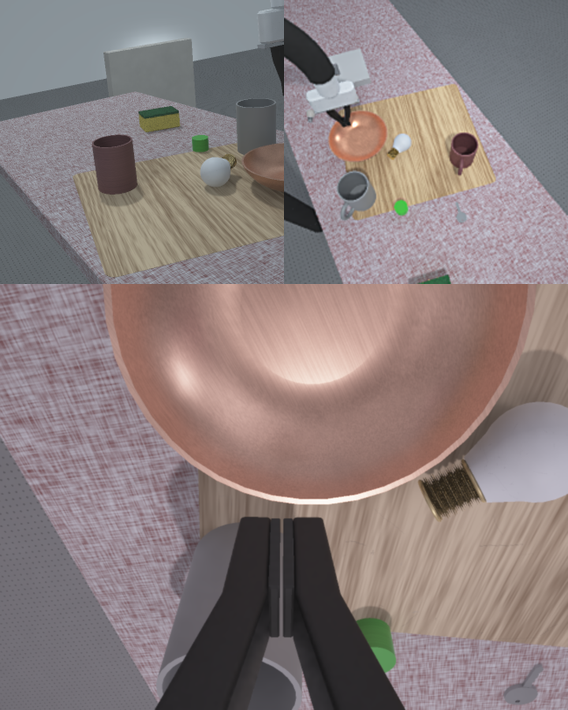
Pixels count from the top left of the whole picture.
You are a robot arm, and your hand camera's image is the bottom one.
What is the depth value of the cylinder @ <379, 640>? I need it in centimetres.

31.9 cm

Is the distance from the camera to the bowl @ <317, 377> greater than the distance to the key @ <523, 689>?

no

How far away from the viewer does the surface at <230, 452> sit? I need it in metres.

0.228 m

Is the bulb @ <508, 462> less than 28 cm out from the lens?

yes

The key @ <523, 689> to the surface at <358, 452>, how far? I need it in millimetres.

283 mm

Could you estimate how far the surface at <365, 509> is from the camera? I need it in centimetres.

27.8 cm

